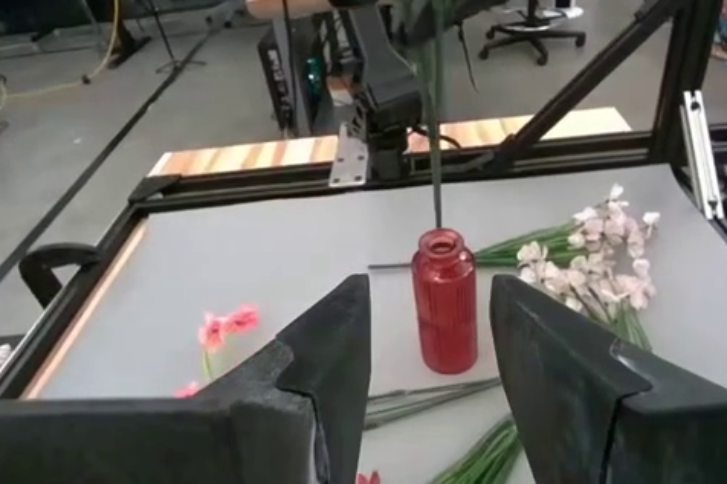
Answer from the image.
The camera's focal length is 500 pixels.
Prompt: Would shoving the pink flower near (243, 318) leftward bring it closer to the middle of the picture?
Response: no

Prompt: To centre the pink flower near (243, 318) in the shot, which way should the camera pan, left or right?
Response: left

